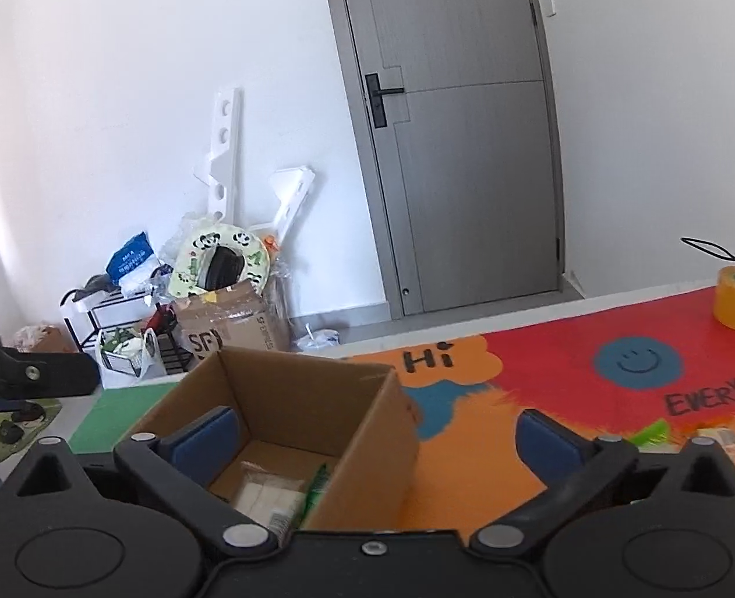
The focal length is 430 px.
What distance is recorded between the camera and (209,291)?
166.6 centimetres

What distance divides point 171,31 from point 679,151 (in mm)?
1961

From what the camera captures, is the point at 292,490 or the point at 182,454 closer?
the point at 182,454

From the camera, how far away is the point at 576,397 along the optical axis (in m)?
0.355

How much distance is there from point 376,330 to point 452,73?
3.931 ft

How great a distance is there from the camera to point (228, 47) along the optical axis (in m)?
1.563

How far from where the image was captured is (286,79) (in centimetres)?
163.2

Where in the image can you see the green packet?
[317, 485]

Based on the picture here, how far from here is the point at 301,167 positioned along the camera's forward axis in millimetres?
1749

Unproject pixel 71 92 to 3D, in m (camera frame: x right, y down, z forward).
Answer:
(-1.439, -1.006, 1.582)

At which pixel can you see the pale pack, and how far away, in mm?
(269, 496), 275 mm

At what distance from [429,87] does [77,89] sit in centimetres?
166.5

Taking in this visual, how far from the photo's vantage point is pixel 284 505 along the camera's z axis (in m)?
0.266

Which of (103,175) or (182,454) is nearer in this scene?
(182,454)

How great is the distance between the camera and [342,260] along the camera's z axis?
1967 millimetres

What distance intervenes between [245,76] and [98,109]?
0.756 m

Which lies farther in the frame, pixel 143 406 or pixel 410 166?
pixel 410 166

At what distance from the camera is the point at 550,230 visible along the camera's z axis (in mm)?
1908

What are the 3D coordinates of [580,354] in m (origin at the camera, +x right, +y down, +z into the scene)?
(0.218, 0.056, 0.408)
